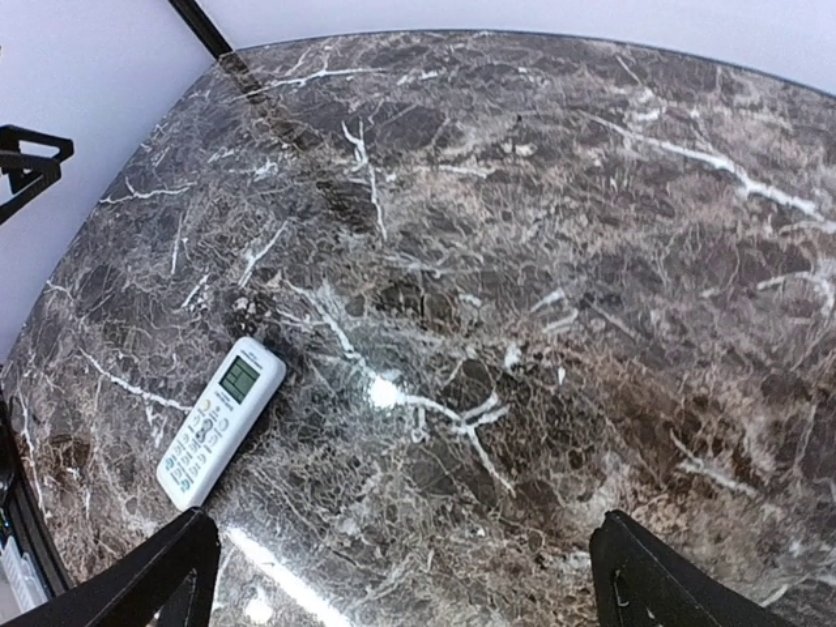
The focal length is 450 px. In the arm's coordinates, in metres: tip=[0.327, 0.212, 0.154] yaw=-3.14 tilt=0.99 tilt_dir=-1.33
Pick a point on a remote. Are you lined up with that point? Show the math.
Remote: pixel (248, 378)
Where the gripper would land if lowered straight down: (500, 536)
Offset right in the picture ≈ -0.159 m
Offset up in the picture ≈ 0.102 m
Picture right, in the arm's axes = (cos(yaw), sin(yaw)) = (cos(-3.14), sin(-3.14)) = (-1.000, -0.002)
Picture up, in the arm's axes = (-sin(yaw), cos(yaw)) = (0.002, -1.000)
Move = offset right × picture right + offset up × picture up = -0.159 × (-1.000, -0.002) + 0.102 × (0.002, -1.000) = (0.159, -0.102) m
New position = tip + move = (0.327, 0.212) + (0.159, -0.102) = (0.486, 0.110) m
Distance to move = √(0.159² + (-0.102)²) = 0.189 m
Lined up (within 0.02 m)? 0.189 ≥ 0.02, so no
